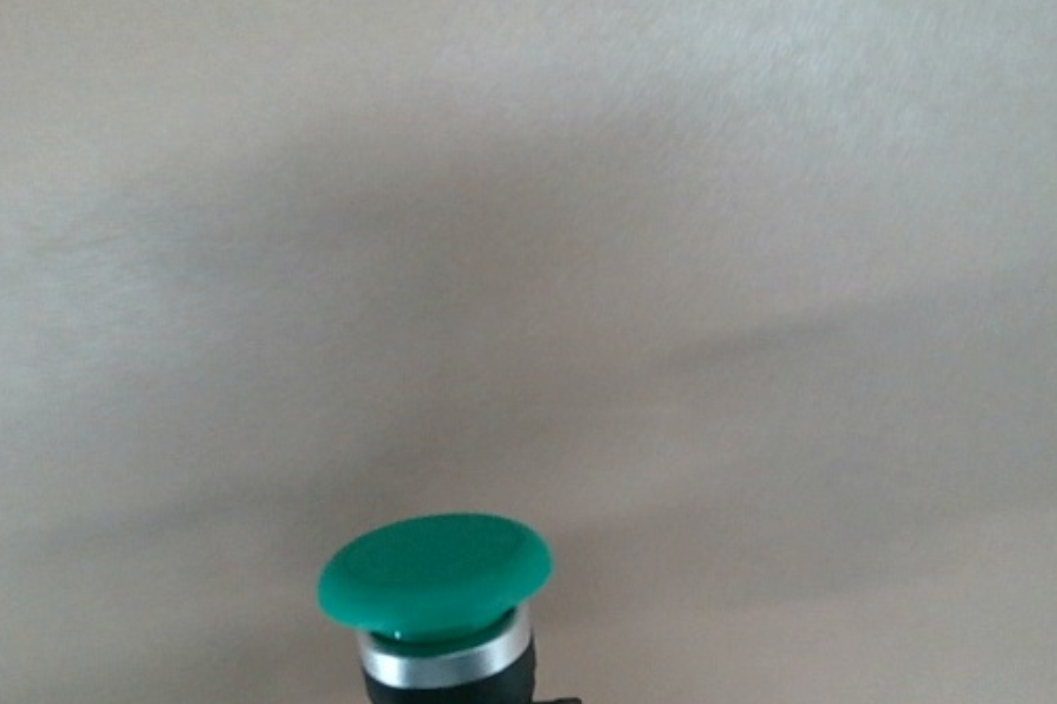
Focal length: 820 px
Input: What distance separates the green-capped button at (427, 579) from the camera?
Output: Somewhere near 5.2 in.
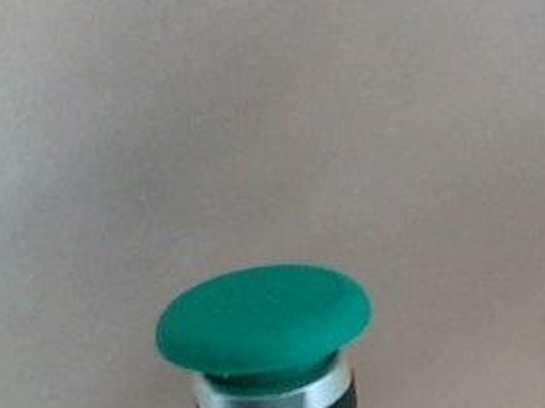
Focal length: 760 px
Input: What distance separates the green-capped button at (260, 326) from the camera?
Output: Somewhere near 5.3 in.
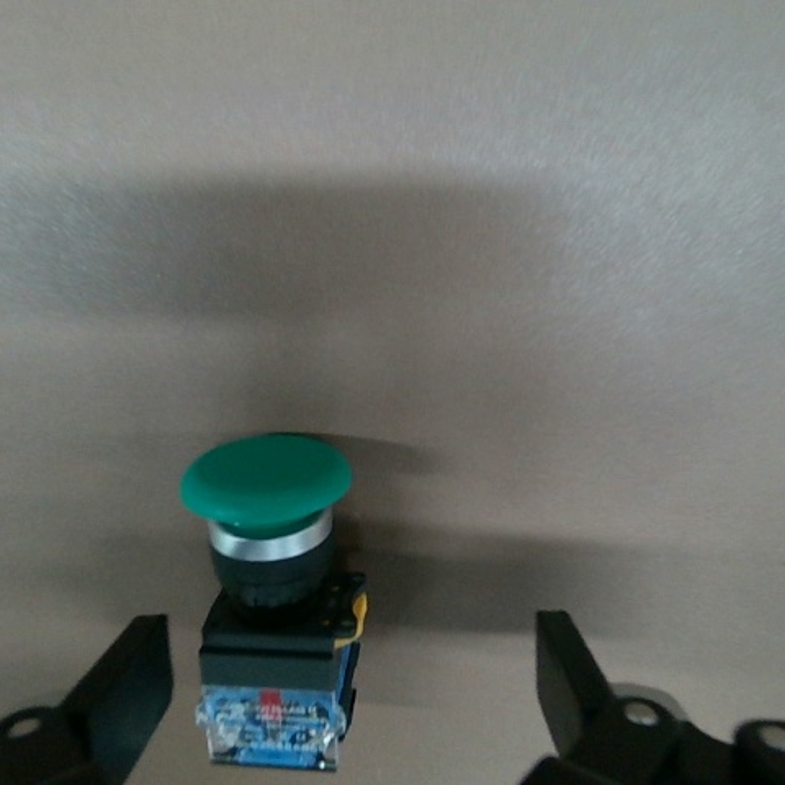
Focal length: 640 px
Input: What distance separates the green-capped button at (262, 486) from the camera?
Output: Somewhere near 5.4 in.
